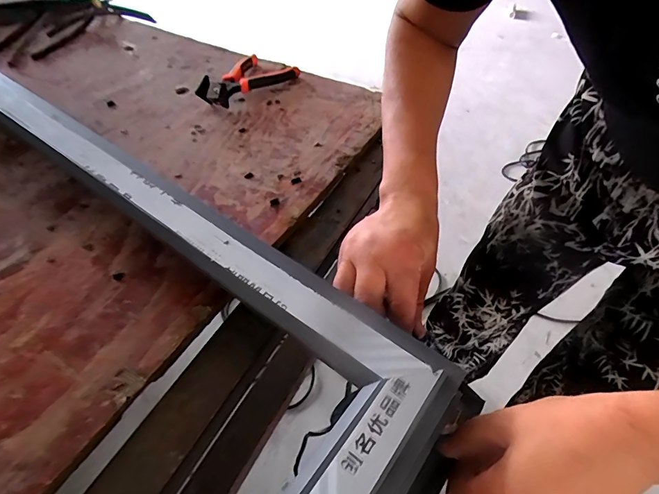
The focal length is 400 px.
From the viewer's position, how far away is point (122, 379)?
33.1cm

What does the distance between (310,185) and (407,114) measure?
15.4cm

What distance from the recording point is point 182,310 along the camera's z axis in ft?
1.218

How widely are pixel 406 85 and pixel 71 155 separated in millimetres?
323

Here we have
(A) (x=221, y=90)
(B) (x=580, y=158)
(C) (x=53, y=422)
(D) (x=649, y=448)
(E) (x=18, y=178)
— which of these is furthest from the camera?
(A) (x=221, y=90)

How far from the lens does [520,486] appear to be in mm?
212

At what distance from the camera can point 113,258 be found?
42.1 centimetres

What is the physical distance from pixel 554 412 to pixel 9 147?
0.662 meters

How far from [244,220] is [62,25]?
25.17 inches

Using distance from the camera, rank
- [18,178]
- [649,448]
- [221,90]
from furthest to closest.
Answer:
[221,90], [18,178], [649,448]

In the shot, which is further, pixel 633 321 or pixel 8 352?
pixel 633 321

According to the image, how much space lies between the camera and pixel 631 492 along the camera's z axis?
201mm

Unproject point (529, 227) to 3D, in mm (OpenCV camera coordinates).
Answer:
(265, -26, 499)

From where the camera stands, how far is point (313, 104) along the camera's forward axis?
611mm

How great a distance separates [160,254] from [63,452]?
0.181 m

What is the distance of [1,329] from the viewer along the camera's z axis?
368mm

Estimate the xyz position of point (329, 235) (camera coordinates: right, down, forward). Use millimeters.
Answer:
(1, -13, 447)

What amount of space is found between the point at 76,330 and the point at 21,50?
0.634 metres

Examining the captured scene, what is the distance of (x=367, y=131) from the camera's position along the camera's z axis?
55.8 cm

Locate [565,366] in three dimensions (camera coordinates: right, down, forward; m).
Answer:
(0.402, 0.204, 0.636)

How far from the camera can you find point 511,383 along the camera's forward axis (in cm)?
109.7

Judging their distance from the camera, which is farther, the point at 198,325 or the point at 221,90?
the point at 221,90

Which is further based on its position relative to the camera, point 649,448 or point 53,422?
point 53,422
